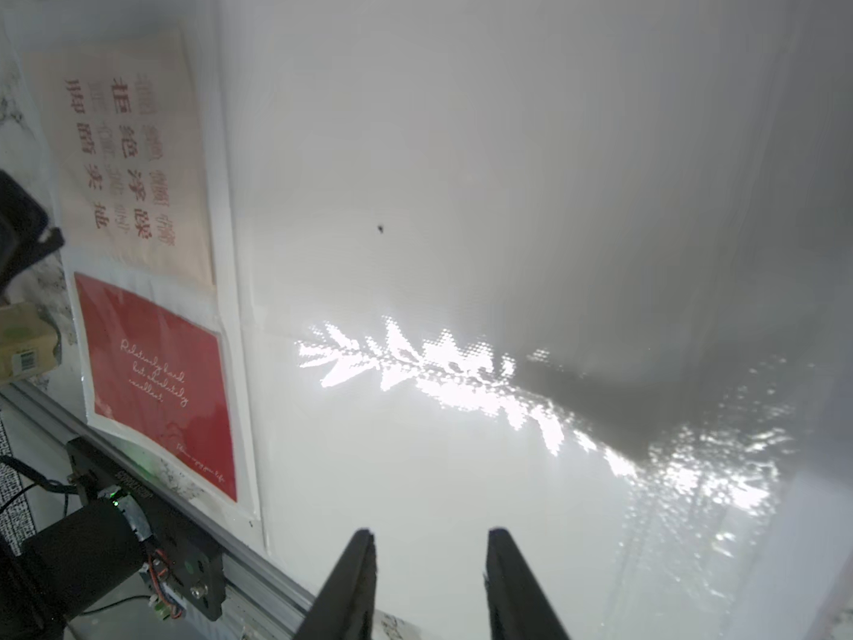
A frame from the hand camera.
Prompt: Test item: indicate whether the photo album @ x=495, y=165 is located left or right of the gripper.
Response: The photo album @ x=495, y=165? right.

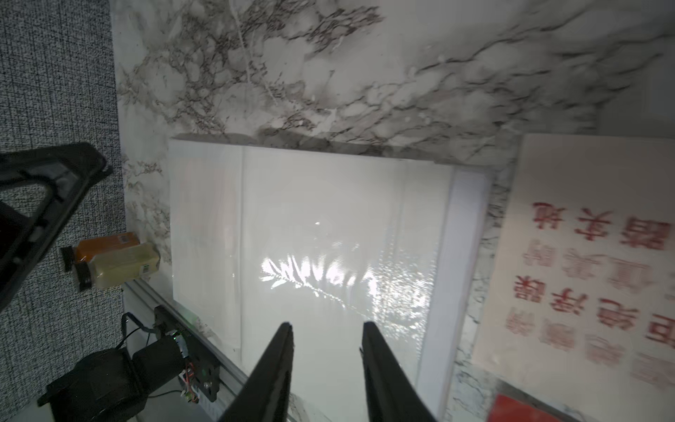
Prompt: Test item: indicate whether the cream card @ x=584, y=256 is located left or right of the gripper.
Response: The cream card @ x=584, y=256? right.

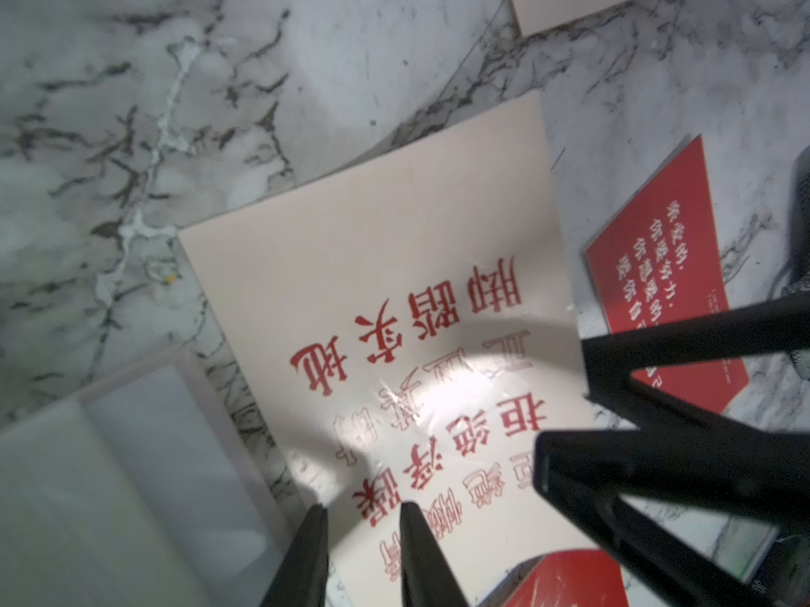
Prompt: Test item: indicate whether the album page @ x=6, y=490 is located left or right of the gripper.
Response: The album page @ x=6, y=490? left.

